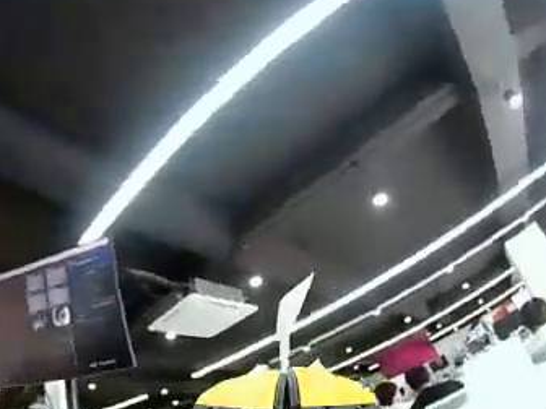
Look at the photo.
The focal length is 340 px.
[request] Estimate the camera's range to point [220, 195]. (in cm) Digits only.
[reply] 284
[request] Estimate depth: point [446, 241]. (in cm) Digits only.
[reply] 378
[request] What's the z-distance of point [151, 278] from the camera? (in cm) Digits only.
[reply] 310
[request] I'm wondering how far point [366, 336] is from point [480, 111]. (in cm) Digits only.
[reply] 476
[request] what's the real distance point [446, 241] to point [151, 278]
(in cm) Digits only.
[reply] 335
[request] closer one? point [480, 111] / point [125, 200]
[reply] point [125, 200]
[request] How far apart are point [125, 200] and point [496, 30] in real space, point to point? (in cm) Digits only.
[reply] 289
